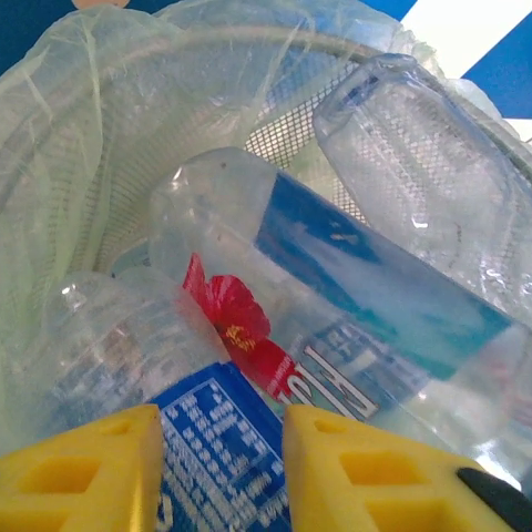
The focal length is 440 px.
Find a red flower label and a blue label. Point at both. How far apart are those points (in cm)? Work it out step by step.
Red flower label: pixel (239, 320), depth ≈ 14.6 cm
Blue label: pixel (345, 270), depth ≈ 15.0 cm
Gap across the image ≈ 4.0 cm
Depth gap = 15.0 - 14.6 = 0.4 cm
Distance = sqrt(gap across the image^2 + depth gap^2) = sqrt(4.0^2 + 0.4^2) = 4.0 cm
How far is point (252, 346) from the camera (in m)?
0.143
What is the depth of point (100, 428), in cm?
8.0
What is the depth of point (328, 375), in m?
0.138
